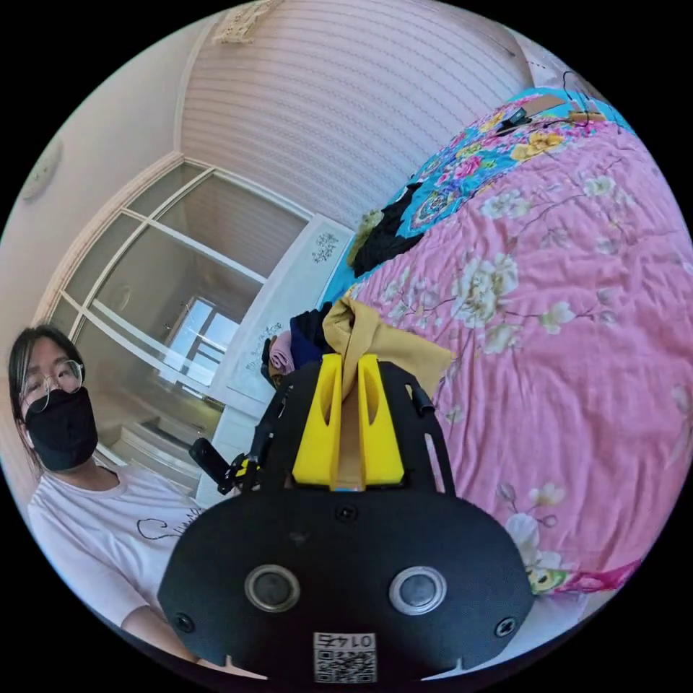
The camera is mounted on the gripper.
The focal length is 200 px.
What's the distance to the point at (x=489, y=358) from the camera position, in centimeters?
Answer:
Roughly 26.6 cm from the viewpoint.
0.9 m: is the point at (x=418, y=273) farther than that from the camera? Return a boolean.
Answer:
false
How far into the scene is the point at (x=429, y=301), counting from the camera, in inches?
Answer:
Somewhere near 18.4 in.
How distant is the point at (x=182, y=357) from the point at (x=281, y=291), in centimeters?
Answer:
Around 88.2 cm, point to point.
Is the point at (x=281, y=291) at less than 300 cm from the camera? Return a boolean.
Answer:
true
